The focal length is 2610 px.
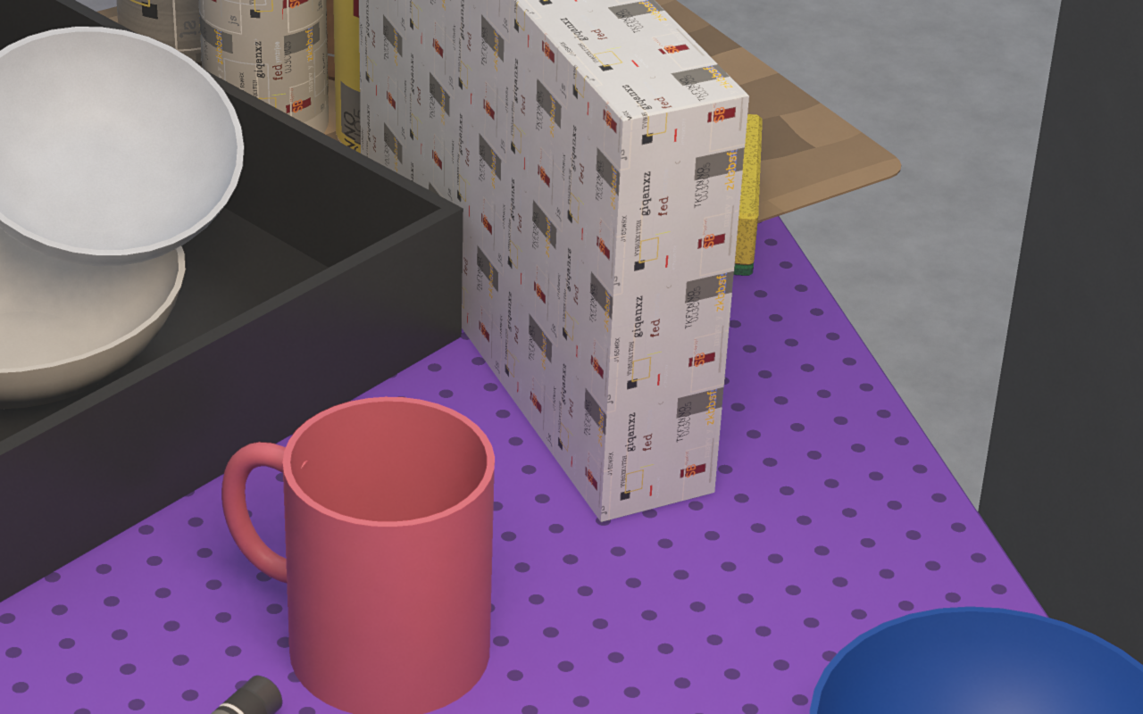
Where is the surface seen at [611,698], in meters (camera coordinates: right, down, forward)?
(0.016, 0.142, 1.082)

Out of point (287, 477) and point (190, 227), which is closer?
point (287, 477)

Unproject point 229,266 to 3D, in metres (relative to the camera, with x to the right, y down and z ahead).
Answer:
(-0.174, -0.046, 1.326)

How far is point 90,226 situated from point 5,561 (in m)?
0.210

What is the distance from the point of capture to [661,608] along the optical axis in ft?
3.707

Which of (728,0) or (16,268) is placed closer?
(16,268)

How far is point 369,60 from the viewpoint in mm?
1336

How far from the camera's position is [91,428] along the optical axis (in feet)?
3.648

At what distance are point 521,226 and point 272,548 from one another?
0.183 metres

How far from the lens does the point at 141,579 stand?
3.716 feet

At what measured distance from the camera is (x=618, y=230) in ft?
3.552

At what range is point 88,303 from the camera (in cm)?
128.2

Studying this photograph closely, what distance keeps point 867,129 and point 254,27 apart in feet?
6.527

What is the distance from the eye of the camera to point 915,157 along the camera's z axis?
323.8 centimetres

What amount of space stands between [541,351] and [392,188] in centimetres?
12.7

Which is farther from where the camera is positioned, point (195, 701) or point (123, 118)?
point (123, 118)

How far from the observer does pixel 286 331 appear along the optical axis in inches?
46.57
